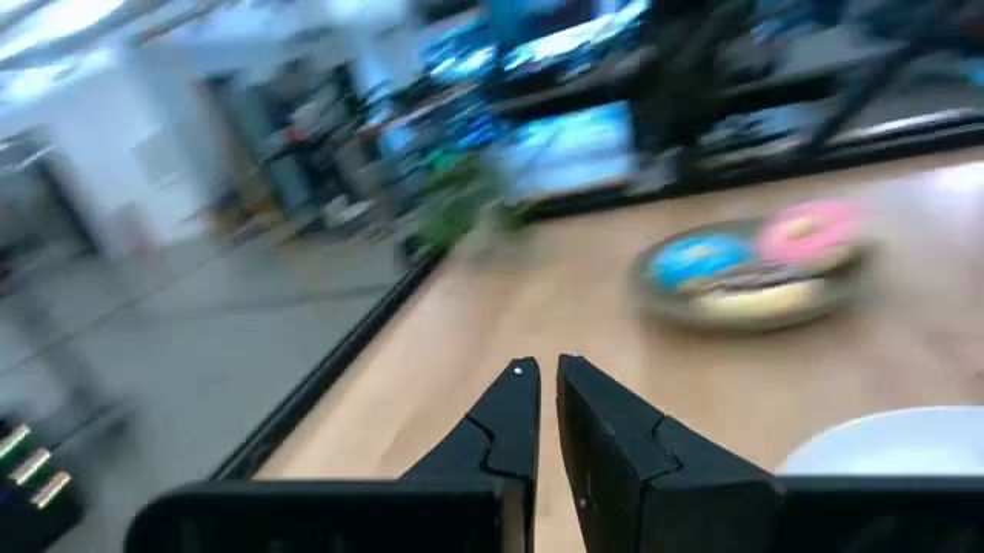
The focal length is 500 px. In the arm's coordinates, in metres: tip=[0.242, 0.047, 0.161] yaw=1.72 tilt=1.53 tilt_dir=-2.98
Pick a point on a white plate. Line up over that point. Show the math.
White plate: pixel (924, 440)
Going straight down, the gripper lands: below the picture
Offset right in the picture ≈ 0.169 m
Offset up in the picture ≈ 0.105 m
Picture right, in the arm's axes = (cos(yaw), sin(yaw)) = (cos(1.72), sin(1.72)) = (-0.149, 0.989)
Picture up, in the arm's axes = (-sin(yaw), cos(yaw)) = (-0.989, -0.149)
Move = offset right × picture right + offset up × picture up = 0.169 × (-0.149, 0.989) + 0.105 × (-0.989, -0.149) = (-0.129, 0.151) m
Goal = tip + move = (0.242, 0.047) + (-0.129, 0.151) = (0.113, 0.198) m
Distance to move = √((-0.129)² + 0.151²) = 0.199 m
Lined up before the move (within 0.02 m)? 0.199 ≥ 0.02, so no
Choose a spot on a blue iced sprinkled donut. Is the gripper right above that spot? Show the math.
Blue iced sprinkled donut: pixel (695, 258)
Going straight down, the gripper lands: below the picture
Offset right in the picture ≈ 0.140 m
Offset up in the picture ≈ 0.330 m
Picture right, in the arm's axes = (cos(yaw), sin(yaw)) = (cos(1.72), sin(1.72)) = (-0.149, 0.989)
Picture up, in the arm's axes = (-sin(yaw), cos(yaw)) = (-0.989, -0.149)
Move = offset right × picture right + offset up × picture up = 0.140 × (-0.149, 0.989) + 0.330 × (-0.989, -0.149) = (-0.347, 0.089) m
Goal = tip + move = (0.242, 0.047) + (-0.347, 0.089) = (-0.105, 0.136) m
Distance to move = √((-0.347)² + 0.089²) = 0.358 m
Lined up (within 0.02 m)? 0.358 ≥ 0.02, so no
